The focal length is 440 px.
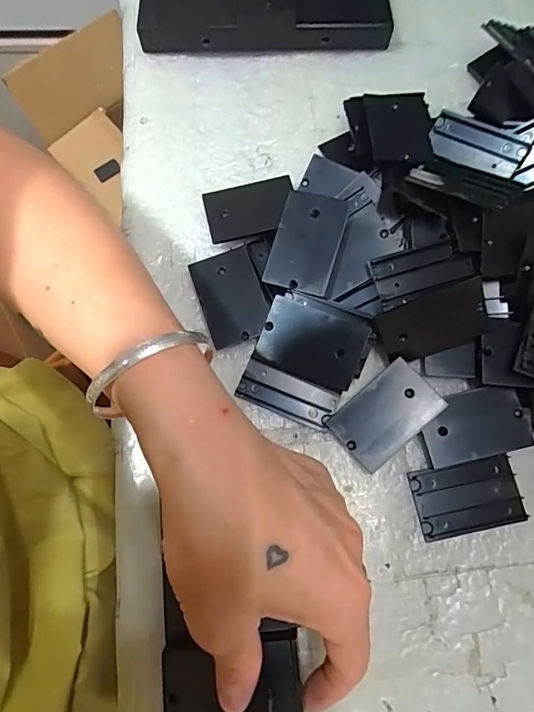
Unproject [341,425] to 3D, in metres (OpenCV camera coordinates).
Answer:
(0.040, 0.038, 0.237)

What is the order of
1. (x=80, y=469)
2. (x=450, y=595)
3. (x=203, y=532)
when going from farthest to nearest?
1. (x=80, y=469)
2. (x=450, y=595)
3. (x=203, y=532)

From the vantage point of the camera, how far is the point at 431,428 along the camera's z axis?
238 mm

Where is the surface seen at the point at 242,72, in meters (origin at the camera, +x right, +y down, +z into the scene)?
(-0.017, -0.196, 0.304)

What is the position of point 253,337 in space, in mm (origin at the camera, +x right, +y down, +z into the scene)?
(-8, -10, 249)

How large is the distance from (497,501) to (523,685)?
86 mm

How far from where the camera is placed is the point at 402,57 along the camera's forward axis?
12.09 inches

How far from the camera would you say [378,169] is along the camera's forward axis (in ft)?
0.827

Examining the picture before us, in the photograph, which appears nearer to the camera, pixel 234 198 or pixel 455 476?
pixel 455 476

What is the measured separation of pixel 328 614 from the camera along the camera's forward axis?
0.156 m

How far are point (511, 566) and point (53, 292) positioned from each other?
25.7 centimetres

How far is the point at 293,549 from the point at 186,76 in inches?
12.21

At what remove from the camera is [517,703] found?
0.213 meters

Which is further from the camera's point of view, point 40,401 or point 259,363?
point 40,401

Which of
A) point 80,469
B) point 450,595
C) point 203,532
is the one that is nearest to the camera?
point 203,532

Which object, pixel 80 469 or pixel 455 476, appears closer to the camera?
pixel 455 476

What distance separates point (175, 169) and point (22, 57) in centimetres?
141.3

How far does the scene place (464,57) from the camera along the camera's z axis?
307 mm

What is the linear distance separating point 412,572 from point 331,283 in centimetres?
15.8

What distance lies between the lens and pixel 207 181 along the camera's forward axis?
279 millimetres

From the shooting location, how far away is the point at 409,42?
30.5 cm

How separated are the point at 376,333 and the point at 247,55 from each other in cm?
21.9

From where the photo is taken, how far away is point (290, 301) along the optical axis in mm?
243
